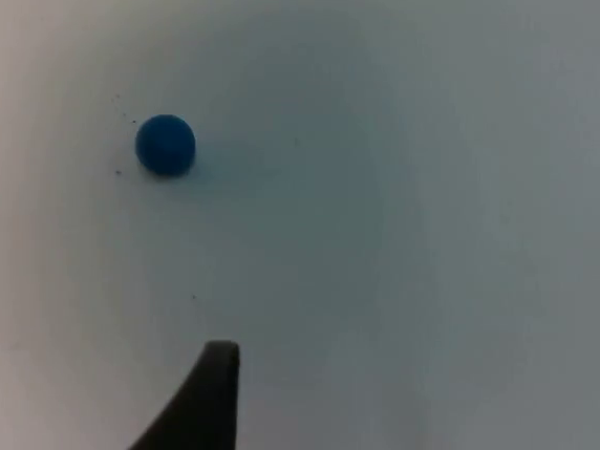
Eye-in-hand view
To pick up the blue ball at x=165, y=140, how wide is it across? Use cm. 3.9 cm wide.
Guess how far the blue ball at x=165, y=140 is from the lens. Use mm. 410 mm or so.
